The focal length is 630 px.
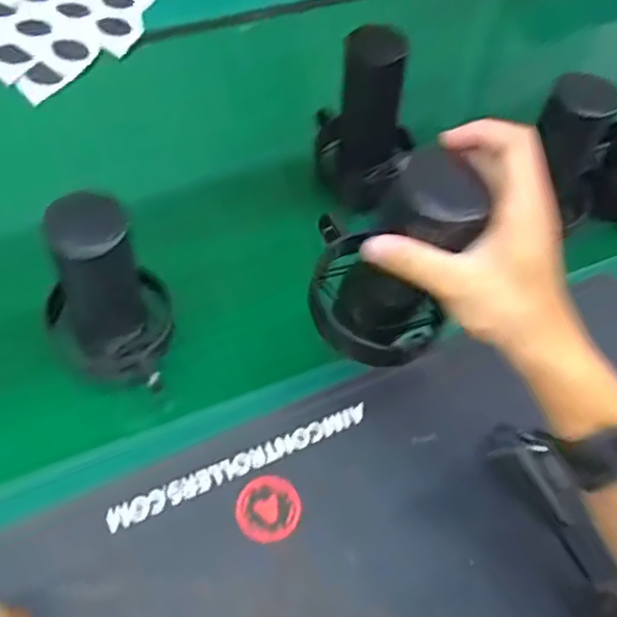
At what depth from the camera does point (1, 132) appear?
0.746 m

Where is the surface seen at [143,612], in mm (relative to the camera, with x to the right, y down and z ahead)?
(-118, 217, 418)

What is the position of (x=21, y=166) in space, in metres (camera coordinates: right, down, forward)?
(-0.338, -0.160, 0.759)

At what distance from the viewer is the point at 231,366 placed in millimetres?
575

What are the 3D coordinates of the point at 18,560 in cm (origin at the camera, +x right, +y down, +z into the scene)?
(-20.0, 17.4, 40.8)

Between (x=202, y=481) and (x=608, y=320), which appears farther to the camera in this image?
(x=608, y=320)

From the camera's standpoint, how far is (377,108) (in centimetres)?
58.7

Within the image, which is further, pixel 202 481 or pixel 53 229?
pixel 202 481

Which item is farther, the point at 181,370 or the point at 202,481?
the point at 181,370

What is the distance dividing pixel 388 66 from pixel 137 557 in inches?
17.43

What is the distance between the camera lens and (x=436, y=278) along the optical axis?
352 mm

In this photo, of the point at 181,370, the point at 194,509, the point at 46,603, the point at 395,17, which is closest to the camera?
the point at 46,603

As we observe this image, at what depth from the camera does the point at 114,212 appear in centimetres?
42.7

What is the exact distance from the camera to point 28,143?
0.756 metres

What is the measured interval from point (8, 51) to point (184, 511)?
23.48 inches

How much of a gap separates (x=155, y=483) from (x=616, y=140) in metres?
0.567

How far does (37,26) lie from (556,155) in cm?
61.1

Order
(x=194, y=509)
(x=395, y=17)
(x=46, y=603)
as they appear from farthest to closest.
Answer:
(x=395, y=17), (x=194, y=509), (x=46, y=603)

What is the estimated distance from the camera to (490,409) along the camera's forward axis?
0.453 metres

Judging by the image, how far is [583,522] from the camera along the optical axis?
0.376 m

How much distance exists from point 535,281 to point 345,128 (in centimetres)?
31.3

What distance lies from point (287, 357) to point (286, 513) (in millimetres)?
153

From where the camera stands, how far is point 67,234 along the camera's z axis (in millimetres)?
420
